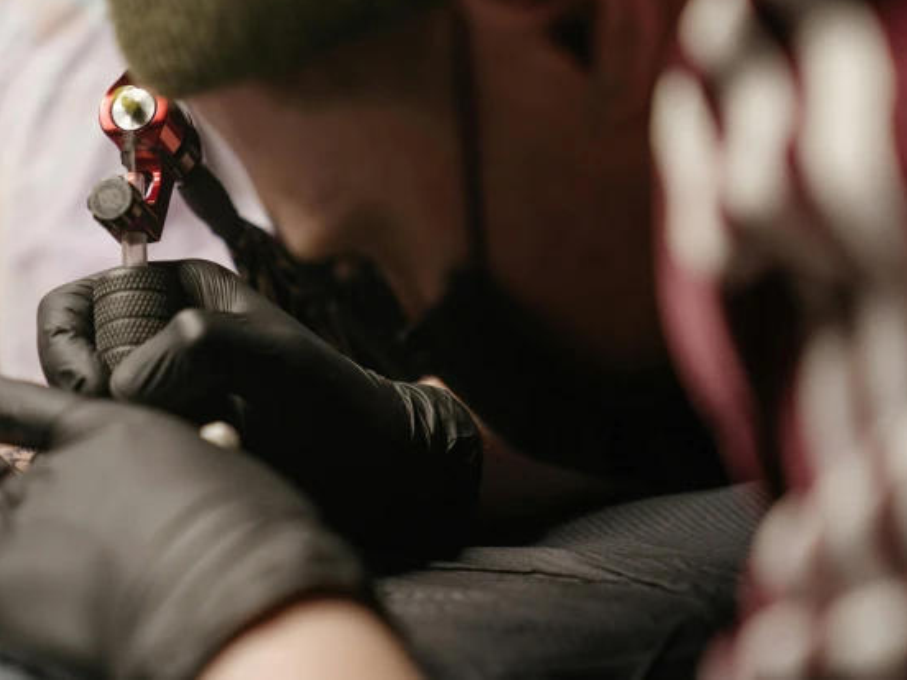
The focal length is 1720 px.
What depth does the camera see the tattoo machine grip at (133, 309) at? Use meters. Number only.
0.692
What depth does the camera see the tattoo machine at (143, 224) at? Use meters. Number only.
0.685
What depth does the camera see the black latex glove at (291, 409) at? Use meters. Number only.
0.646
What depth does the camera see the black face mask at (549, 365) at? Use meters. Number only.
0.582
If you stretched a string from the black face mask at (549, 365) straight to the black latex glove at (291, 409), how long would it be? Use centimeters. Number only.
11.1
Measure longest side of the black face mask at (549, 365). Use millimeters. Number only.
173
